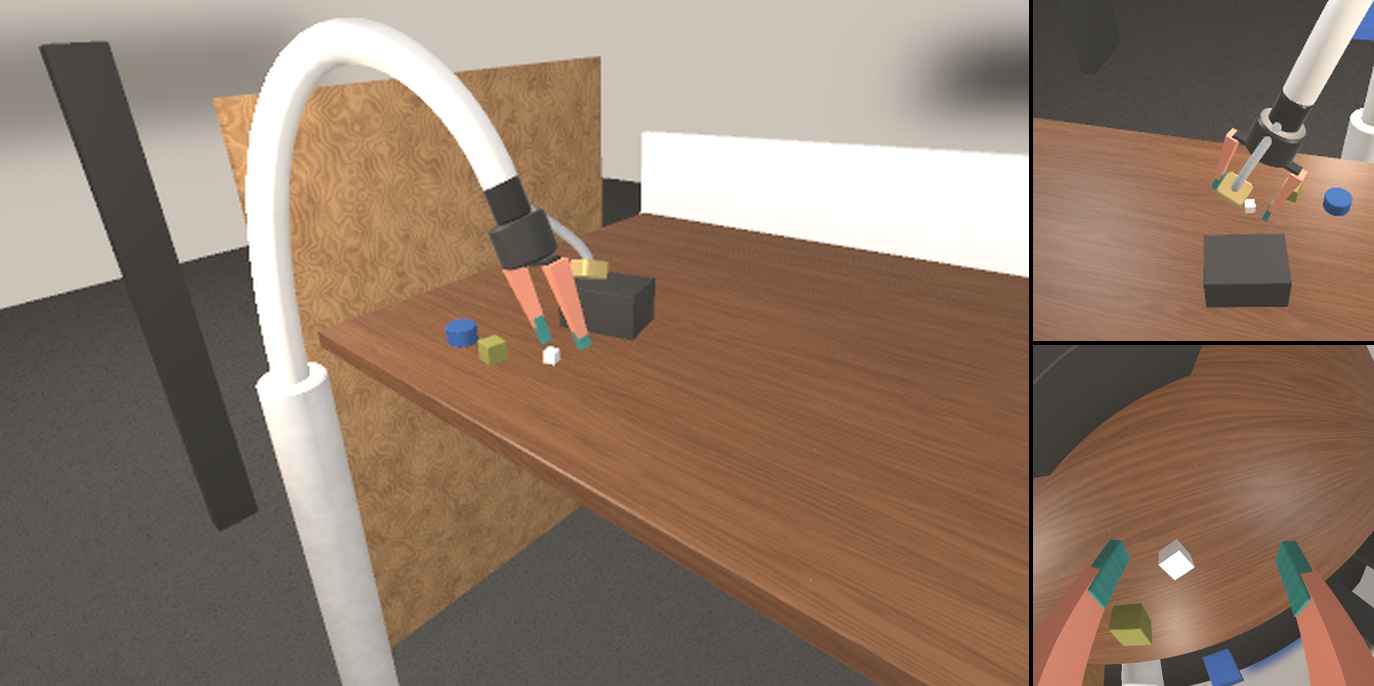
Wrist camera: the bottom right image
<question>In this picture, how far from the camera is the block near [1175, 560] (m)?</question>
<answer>0.097 meters, roughly.</answer>
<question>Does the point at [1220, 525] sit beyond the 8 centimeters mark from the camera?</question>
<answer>yes</answer>
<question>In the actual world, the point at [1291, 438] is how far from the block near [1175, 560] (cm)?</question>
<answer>Straight line: 13.1 centimeters.</answer>
